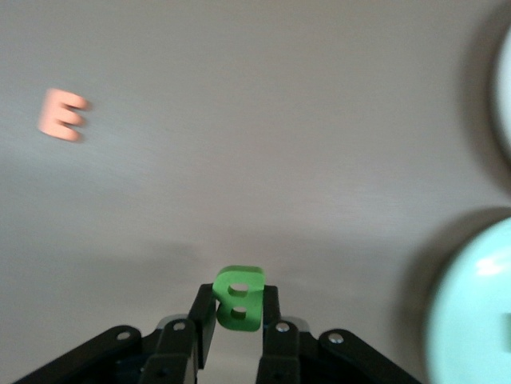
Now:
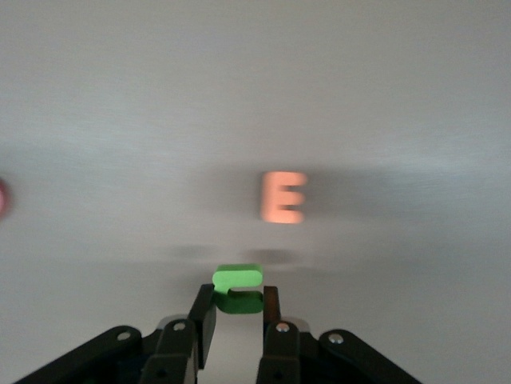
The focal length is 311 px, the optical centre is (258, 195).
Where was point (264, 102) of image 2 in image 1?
[73, 38]
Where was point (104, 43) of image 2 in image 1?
out of view
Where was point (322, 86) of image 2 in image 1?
[128, 35]
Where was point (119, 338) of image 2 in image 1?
on the gripper
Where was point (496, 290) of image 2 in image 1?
[266, 242]
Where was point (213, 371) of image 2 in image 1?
out of view
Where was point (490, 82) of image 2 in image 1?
[277, 58]
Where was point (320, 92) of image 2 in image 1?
[125, 39]
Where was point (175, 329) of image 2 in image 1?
on the gripper
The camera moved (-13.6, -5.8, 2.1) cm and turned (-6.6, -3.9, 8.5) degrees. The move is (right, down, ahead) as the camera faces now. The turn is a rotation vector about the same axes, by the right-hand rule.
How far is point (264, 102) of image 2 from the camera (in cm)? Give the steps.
In image 1: (73, 38)
Lens distortion: small
Corrected for the turn = (73, 38) rotated by (6.6, 3.9, -8.5) degrees = (66, 27)
Parallax in x = 66 - 264 = -198 px
Pixels from centre = 66 - 258 = -192 px
Depth = (focal length * move right - pixels from centre * move ahead) / parallax = (311 * (-13.6) - (-192) * 2.1) / (-198) = (-4229.6 - (-403.2)) / (-198) = -3826.4 / (-198) = 19.3 cm
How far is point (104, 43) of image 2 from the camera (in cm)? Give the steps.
In image 1: out of view, so can't triangulate
Estimated depth ≈ 18.6 cm
